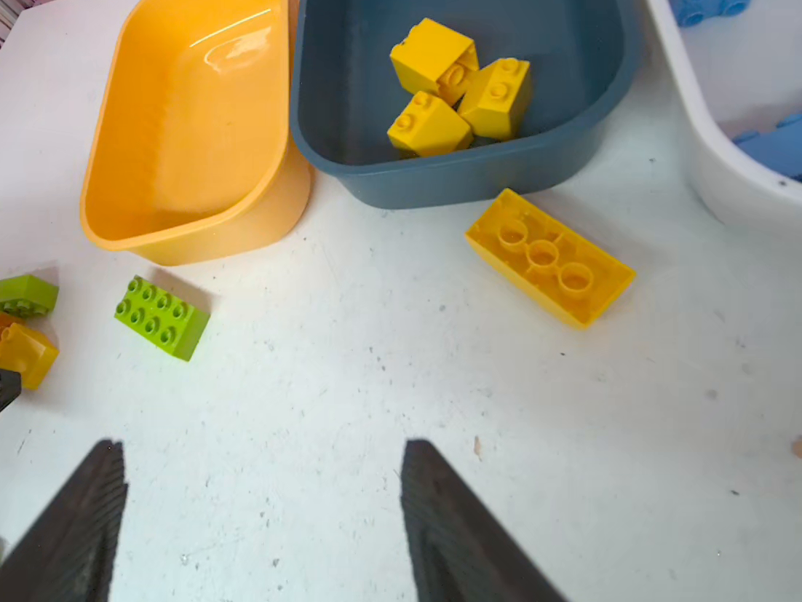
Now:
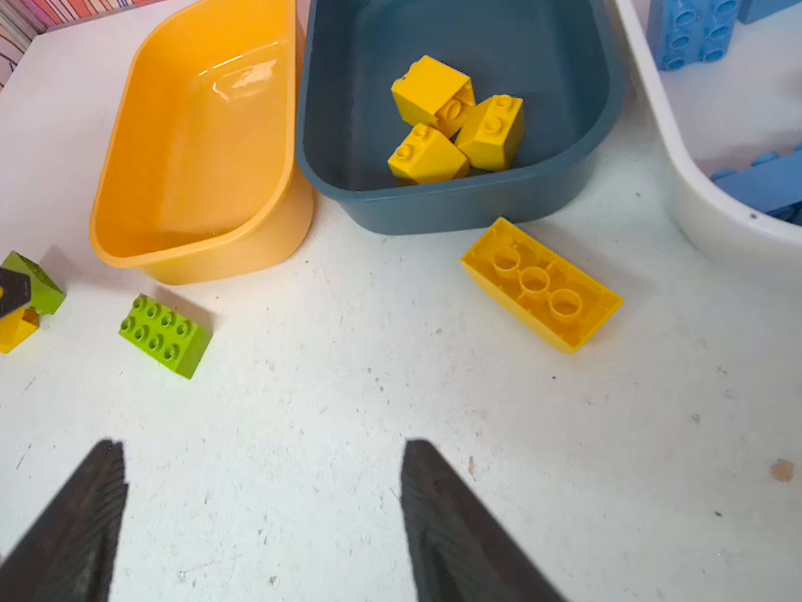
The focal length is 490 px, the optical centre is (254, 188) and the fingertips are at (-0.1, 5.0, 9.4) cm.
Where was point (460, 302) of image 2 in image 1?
[464, 278]
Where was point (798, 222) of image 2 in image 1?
out of view
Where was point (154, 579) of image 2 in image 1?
[157, 563]
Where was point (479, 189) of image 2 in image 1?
[483, 160]
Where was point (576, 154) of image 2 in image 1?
[587, 121]
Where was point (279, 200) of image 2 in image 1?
[275, 176]
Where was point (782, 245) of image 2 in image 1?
out of view
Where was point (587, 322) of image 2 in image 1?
[598, 297]
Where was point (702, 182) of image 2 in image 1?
[726, 147]
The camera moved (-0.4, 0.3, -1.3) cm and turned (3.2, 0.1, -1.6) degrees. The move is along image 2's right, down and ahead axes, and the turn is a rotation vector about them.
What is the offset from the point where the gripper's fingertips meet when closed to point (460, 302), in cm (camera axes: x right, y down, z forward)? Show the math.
Same point in image 1: (464, 278)
Lens distortion: small, but non-square pixels can throw off triangulation
Depth by eye ~ 27.1 cm
Right of the camera ~ 11.5 cm
Down from the camera ~ 5.9 cm
From the fingertips = (right, down, depth) - fingertips = (11.5, 5.9, 27.1) - (-0.1, 5.0, 9.4) = (11.6, 0.9, 17.7) cm
Between the fingers? no
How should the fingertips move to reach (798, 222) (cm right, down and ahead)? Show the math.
Same point in image 1: out of view, so can't triangulate
Depth by eye ~ 20.4 cm
Right of the camera ~ 22.8 cm
Down from the camera ~ 1.3 cm
From the fingertips = (right, down, depth) - fingertips = (22.8, 1.3, 20.4) - (-0.1, 5.0, 9.4) = (22.9, -3.7, 11.0) cm
Between the fingers? no
